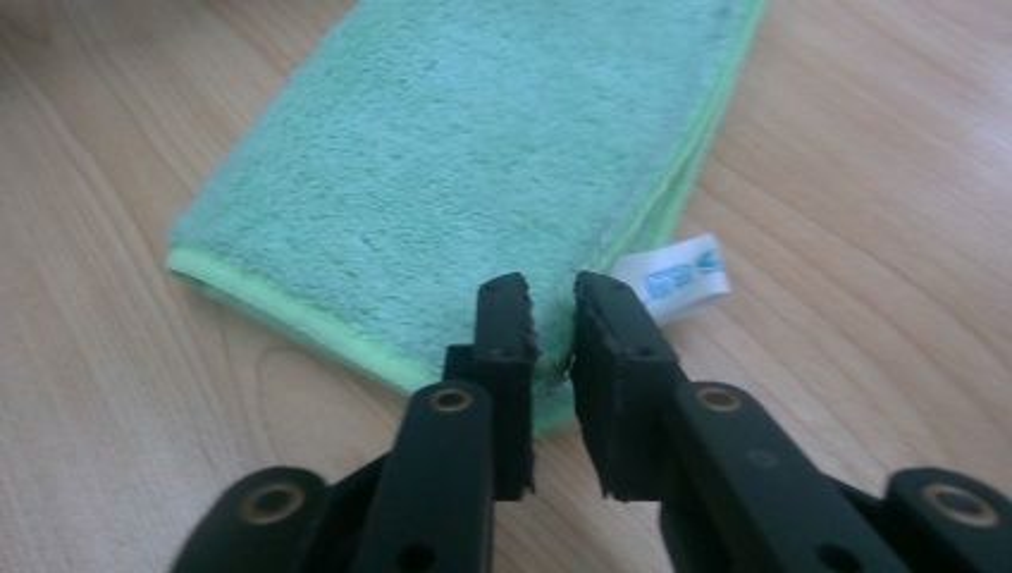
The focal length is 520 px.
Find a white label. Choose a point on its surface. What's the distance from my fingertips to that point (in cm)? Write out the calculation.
Where the fingertips would meet: at (546, 316), depth ≈ 11.2 cm
White label: at (676, 278), depth ≈ 10.2 cm
Forward = object depth − fingertip depth = 10.2 − 11.2 = -1.0 cm
Right of the fingertips ≈ 2.5 cm
Down from the fingertips ≈ -0.8 cm
Straight-line distance = √(forward² + right² + down²) = √((-1.0)² + 2.5² + (-0.8)²) = 2.8 cm
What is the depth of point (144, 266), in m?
0.151
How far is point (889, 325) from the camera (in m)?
0.130
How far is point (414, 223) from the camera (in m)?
0.129
